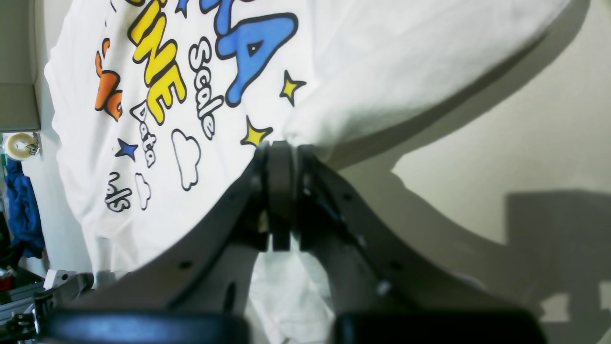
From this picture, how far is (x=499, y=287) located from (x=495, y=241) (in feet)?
0.066

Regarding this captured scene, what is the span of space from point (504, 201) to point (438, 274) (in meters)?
0.077

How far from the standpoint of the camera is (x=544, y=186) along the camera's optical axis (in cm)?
10.4

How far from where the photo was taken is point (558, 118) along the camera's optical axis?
0.099 metres

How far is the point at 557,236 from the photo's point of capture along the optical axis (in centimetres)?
10.3

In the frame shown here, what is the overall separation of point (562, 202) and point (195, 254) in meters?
0.133

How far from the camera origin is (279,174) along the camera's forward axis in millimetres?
95

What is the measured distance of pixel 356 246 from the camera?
6.6 cm

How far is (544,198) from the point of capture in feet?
0.342

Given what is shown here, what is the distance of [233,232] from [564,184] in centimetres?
12.4

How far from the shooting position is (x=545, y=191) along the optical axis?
10.4 centimetres

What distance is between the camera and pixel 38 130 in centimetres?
58.4

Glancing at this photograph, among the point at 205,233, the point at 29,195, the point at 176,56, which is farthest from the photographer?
the point at 29,195

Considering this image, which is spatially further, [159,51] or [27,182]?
[27,182]

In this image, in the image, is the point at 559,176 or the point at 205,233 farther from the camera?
the point at 559,176

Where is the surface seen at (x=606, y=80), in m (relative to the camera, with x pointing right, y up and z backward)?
(0.107, 0.033, -0.090)

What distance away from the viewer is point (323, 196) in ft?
0.278

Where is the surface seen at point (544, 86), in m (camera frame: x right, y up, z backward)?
(0.090, 0.032, -0.097)

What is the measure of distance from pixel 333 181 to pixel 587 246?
101 millimetres

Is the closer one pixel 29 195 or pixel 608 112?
pixel 608 112

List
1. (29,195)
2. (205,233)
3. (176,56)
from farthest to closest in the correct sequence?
(29,195)
(176,56)
(205,233)

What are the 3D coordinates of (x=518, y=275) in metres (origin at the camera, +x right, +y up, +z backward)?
(0.091, -0.044, -0.111)

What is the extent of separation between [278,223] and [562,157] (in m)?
0.112
